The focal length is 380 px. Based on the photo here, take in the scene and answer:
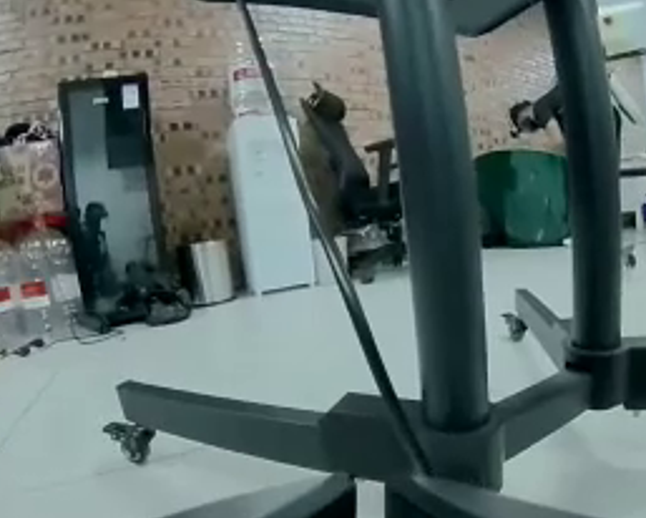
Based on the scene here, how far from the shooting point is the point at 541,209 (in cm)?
234.4

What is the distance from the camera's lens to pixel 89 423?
0.607 metres

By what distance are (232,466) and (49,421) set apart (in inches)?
18.23

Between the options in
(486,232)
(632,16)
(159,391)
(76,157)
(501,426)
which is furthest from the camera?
(486,232)

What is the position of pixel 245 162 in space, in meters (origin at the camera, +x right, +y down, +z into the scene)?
(-0.361, -0.447, 1.737)

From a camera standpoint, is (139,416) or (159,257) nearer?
(139,416)

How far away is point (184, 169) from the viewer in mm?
1970

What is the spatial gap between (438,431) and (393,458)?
5.4 centimetres

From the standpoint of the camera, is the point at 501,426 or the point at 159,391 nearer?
the point at 501,426

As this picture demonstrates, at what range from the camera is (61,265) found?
1.408 m

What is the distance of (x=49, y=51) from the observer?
165.9 cm

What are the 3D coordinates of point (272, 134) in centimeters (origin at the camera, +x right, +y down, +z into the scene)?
(-24.2, -59.1, 177.8)

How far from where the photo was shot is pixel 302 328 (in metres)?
1.106

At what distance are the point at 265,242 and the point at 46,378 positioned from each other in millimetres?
1081

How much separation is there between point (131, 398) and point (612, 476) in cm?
56.0

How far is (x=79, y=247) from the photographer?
145.0 cm

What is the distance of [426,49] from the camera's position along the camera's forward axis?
21.7 centimetres

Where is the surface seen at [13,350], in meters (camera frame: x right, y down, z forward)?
(-1.148, 0.313, 1.190)

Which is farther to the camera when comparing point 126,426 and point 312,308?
point 312,308

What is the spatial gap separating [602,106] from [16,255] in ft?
5.931

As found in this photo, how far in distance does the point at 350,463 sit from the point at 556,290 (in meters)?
1.146

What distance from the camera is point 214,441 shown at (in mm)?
372

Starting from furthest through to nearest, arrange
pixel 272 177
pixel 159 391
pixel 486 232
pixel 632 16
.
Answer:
pixel 486 232
pixel 272 177
pixel 632 16
pixel 159 391
